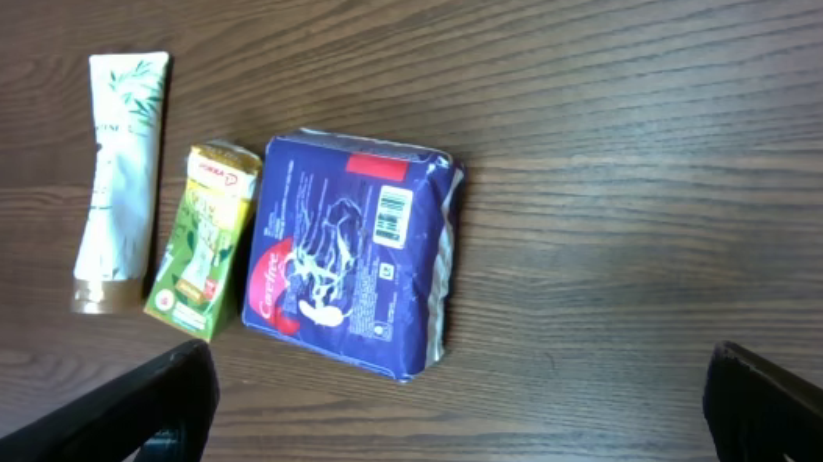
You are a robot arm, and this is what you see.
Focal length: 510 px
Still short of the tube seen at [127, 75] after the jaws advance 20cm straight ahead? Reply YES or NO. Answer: YES
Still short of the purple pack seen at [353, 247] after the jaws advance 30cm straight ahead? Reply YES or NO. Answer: NO
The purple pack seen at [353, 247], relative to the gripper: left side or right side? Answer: left
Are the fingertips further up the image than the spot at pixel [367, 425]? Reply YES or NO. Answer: YES
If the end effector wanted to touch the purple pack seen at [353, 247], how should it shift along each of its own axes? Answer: left by 6.0cm, down by 8.1cm and forward by 17.5cm
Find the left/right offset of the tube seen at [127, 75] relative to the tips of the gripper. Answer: left by 27.6cm
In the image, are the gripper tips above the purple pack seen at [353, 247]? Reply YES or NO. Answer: NO
